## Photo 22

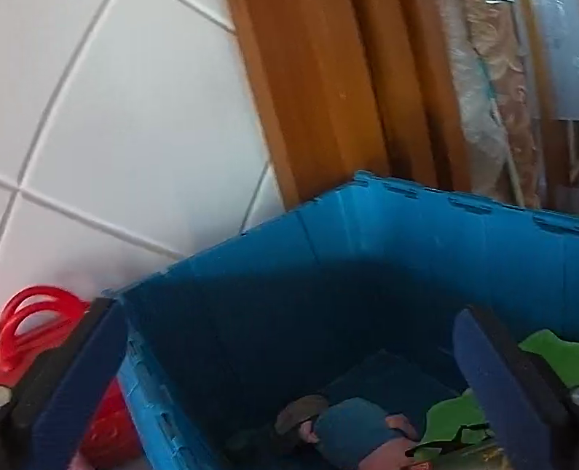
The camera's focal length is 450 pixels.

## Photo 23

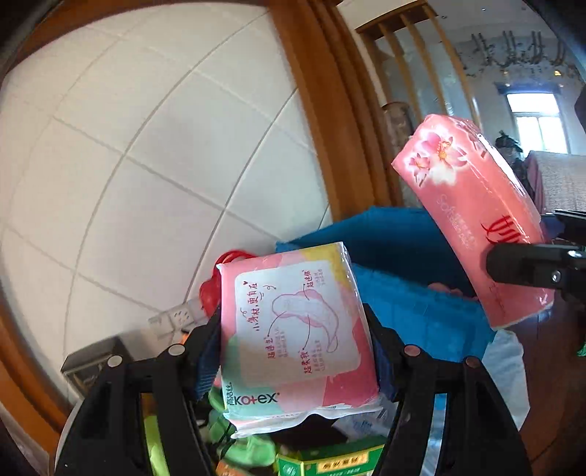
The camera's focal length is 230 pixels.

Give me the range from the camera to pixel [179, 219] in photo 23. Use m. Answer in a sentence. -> The camera is 0.677 m from pixel [179, 219] in photo 23.
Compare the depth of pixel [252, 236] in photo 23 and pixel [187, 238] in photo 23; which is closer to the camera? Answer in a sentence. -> Pixel [187, 238] in photo 23 is in front.
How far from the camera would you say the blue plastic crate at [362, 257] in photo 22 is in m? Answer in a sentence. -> Its depth is about 0.668 m.
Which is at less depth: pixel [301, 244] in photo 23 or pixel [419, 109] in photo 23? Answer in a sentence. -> Pixel [301, 244] in photo 23 is in front.
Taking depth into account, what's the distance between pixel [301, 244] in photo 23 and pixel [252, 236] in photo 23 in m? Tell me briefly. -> approx 0.237 m
